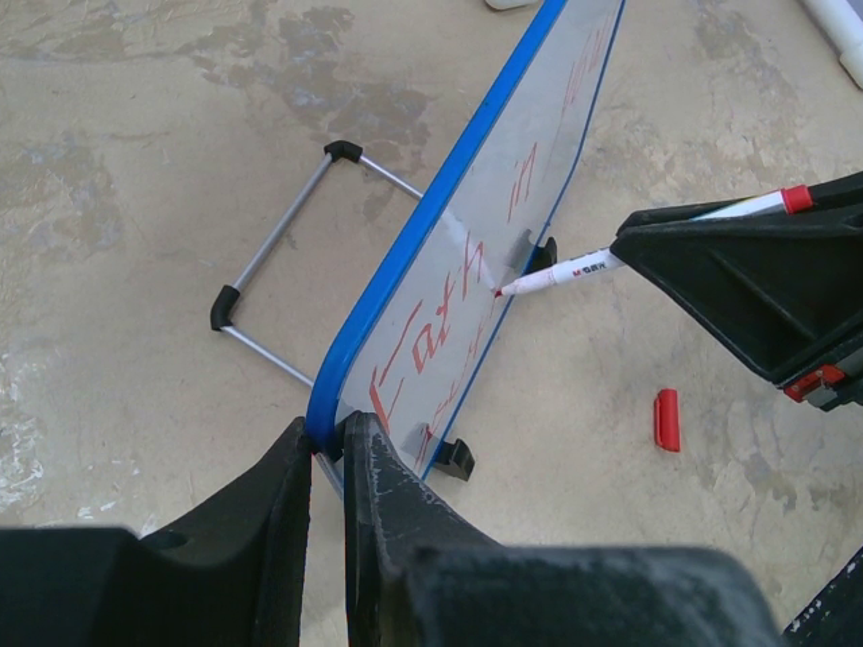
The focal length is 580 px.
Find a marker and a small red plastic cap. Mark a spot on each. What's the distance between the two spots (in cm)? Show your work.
Marker: pixel (786, 201), depth: about 20.7 cm
Small red plastic cap: pixel (668, 432), depth: about 38.4 cm
Offset in the image plane: about 12.5 cm
Depth offset = 38.4 - 20.7 = 17.7 cm
Distance = sqrt(offset in the image plane^2 + depth offset^2) = sqrt(12.5^2 + 17.7^2) = 21.7 cm
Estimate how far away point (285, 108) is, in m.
0.383
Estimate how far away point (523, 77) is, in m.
0.167
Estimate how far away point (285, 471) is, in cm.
10.1
